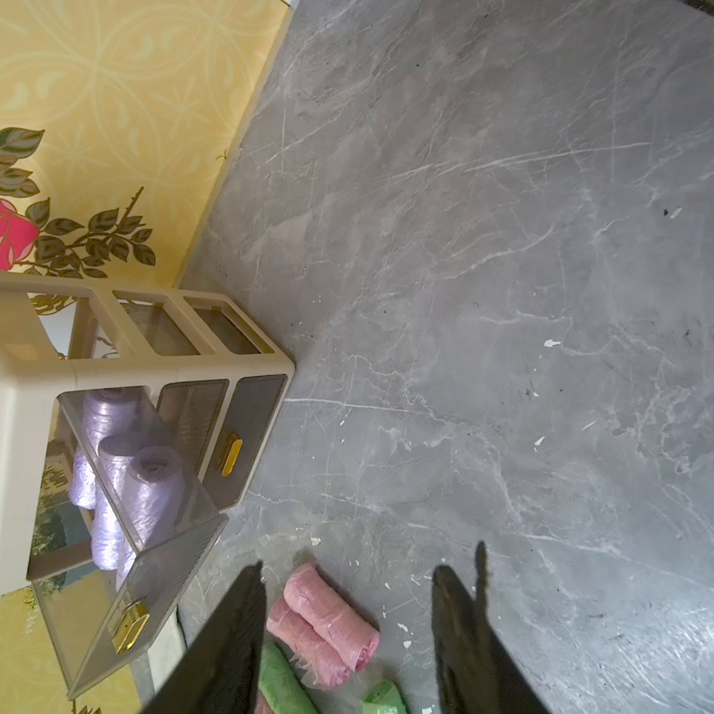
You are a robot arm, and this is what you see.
TCP approach distance the pink roll at (335, 620)	7.1 inches
lateral move to align with the pink roll at (335, 620)	0.2 inches left
the pink roll at (335, 620) vert. offset from the gripper axis, wrist cam	11.8 inches down
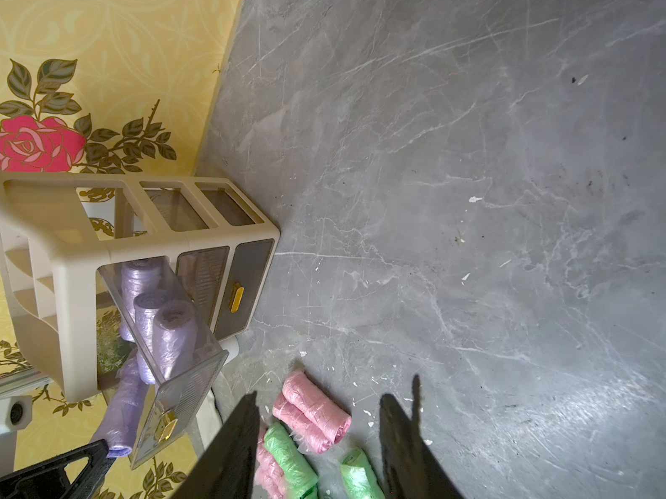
TCP approach distance the pink roll at (301, 391)	8.5 inches
lateral move to align with the pink roll at (301, 391)	0.7 inches left
the purple roll at (121, 417) vert. offset from the gripper axis, wrist cam	7.7 inches down
